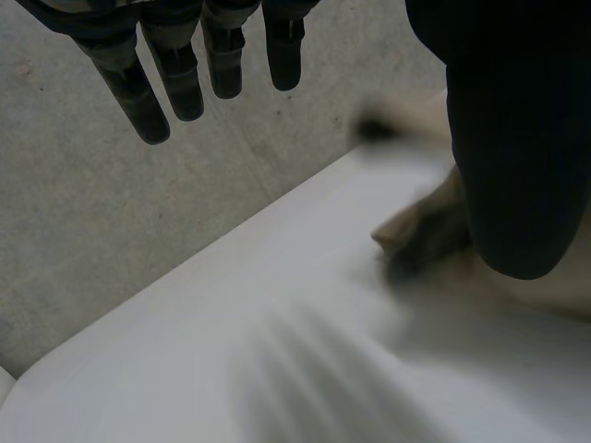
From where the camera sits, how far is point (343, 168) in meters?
0.729

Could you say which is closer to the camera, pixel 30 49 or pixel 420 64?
pixel 30 49

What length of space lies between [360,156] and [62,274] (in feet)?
1.967

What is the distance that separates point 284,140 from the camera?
0.762 meters

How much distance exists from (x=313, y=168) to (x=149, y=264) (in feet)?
1.283

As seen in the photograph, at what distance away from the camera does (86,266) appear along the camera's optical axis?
0.651 metres

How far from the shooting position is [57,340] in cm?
64.9

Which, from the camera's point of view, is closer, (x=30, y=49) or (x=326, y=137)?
(x=30, y=49)

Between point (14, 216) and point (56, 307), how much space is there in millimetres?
174

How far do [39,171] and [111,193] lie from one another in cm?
11.3

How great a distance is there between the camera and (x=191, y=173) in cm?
69.9

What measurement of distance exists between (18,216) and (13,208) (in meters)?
0.016

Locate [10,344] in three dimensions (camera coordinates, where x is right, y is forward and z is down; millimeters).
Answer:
(-496, 623, 209)

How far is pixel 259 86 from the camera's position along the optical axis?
28.45 inches

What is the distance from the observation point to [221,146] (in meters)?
0.712

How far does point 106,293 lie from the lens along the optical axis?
672 millimetres

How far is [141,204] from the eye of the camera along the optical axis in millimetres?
672

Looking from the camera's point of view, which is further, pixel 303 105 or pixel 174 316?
pixel 303 105

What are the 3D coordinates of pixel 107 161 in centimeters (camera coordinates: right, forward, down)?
(-33.4, 63.8, -11.1)

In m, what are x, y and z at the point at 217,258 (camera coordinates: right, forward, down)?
(-0.136, 0.625, 0.059)

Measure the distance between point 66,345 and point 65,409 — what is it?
0.800 ft
